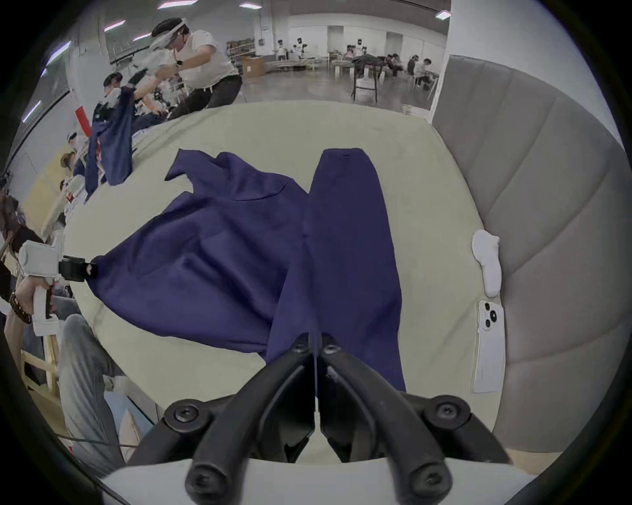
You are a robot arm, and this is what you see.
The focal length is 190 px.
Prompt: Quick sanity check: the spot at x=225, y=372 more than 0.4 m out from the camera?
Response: nope

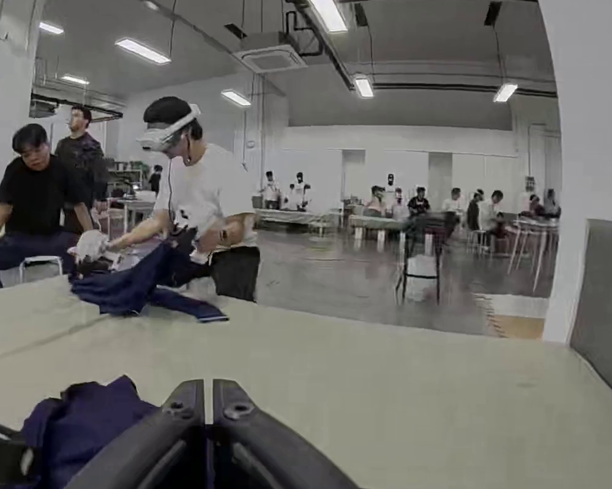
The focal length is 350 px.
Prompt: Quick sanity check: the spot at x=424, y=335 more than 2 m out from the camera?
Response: nope

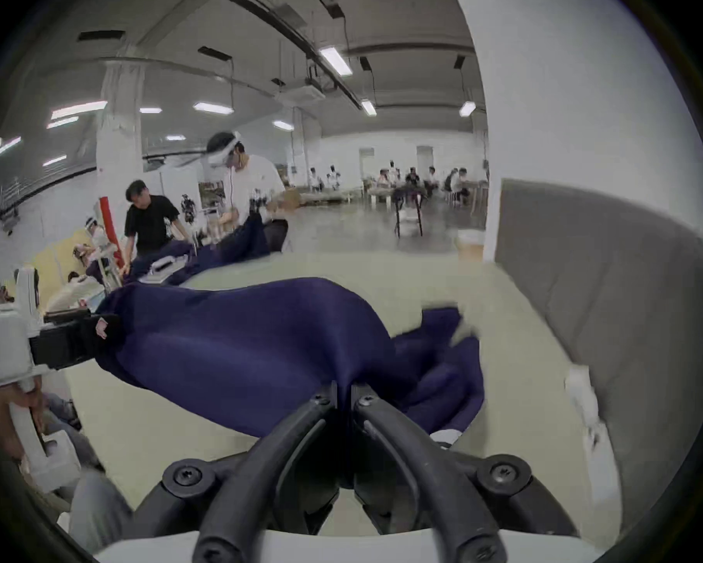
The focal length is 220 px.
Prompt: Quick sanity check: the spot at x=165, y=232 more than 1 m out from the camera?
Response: yep

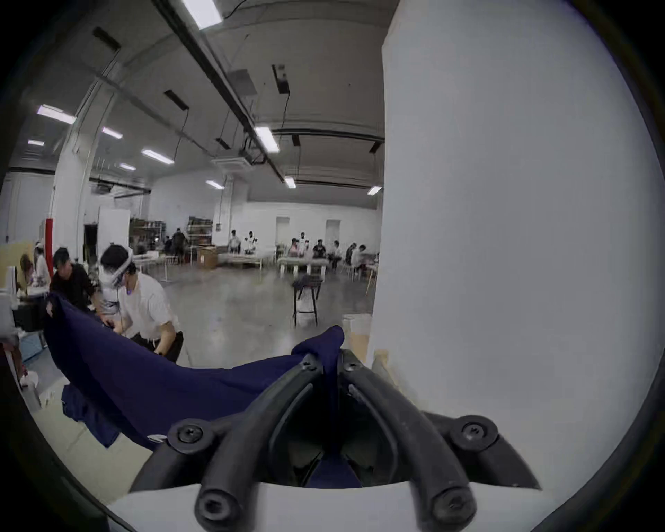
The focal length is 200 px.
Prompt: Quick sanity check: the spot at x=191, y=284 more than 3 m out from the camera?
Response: yep

